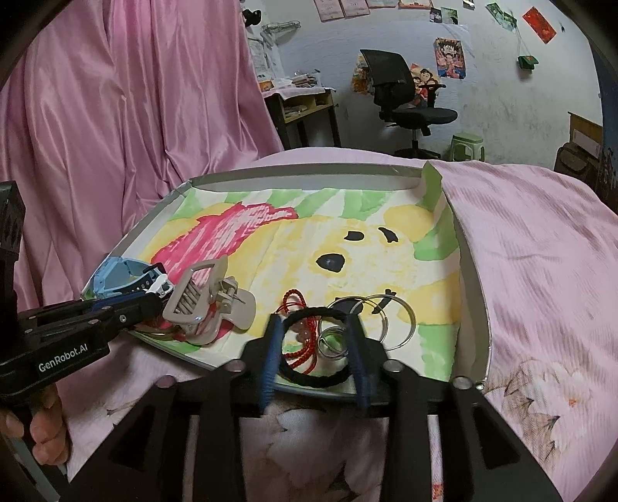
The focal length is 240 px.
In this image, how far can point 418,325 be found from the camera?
0.447 ft

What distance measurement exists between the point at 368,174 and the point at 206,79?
960 mm

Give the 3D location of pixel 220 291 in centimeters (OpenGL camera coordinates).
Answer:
(-6.0, -2.1, -14.8)

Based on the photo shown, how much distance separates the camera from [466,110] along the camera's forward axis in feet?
4.401

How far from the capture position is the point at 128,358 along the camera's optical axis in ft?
0.432

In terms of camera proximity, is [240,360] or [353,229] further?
[353,229]

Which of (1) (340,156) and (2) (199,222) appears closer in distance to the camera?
(2) (199,222)

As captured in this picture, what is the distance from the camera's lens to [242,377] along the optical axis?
0.227ft

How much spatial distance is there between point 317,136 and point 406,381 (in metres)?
2.162

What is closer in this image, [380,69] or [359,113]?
[380,69]

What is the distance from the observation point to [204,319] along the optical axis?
14.4 cm

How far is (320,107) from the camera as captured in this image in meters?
1.362

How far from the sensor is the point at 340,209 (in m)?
0.253

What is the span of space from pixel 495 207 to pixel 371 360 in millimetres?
276

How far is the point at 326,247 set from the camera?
0.209 m

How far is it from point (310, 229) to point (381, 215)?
0.076 m

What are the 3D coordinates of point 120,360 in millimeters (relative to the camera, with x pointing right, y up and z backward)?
(-151, -80, -130)
